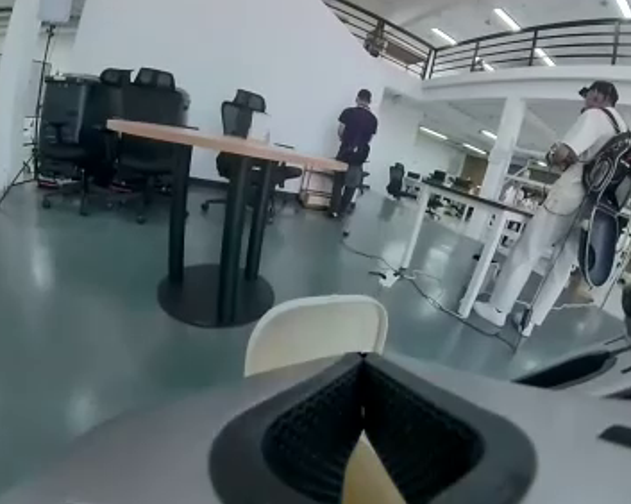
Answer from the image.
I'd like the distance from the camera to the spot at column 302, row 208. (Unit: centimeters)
317.6 cm
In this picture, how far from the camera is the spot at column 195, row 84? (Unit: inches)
99.5 in
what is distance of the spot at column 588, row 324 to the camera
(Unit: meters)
1.668 m
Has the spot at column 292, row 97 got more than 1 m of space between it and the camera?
yes
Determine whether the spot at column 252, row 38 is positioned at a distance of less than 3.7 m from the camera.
yes
